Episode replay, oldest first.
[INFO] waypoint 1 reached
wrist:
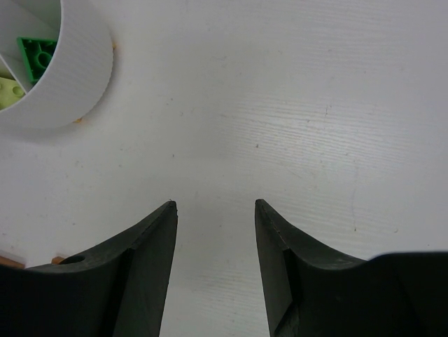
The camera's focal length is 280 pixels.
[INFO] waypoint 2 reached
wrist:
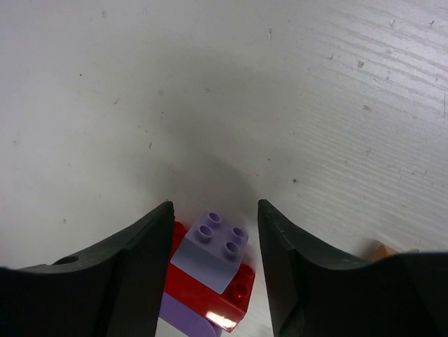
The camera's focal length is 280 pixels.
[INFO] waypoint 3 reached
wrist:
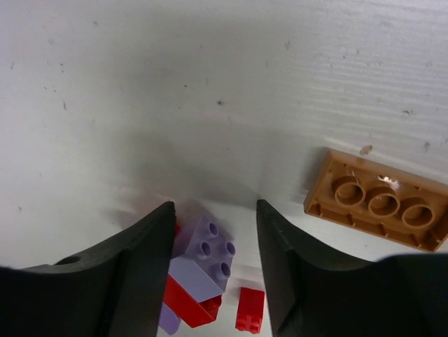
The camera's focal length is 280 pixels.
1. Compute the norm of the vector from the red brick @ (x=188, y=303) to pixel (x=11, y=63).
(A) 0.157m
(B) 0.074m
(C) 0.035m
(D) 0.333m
A
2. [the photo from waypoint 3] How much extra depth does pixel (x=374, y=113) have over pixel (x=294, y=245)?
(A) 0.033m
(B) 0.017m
A
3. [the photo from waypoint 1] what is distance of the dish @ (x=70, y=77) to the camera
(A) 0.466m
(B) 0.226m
B
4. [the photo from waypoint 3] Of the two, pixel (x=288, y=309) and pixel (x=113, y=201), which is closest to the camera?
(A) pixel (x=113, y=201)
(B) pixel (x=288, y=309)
B
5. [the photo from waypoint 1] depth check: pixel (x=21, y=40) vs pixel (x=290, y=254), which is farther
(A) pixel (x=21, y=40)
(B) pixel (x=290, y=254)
A
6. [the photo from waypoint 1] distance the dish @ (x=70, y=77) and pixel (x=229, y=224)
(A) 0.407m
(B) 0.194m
B
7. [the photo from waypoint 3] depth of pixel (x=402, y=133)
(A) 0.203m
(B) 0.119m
B
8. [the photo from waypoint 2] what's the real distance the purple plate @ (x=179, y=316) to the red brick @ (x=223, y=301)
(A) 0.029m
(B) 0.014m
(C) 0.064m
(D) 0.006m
A
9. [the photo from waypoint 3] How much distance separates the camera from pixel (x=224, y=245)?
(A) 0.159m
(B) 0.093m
A
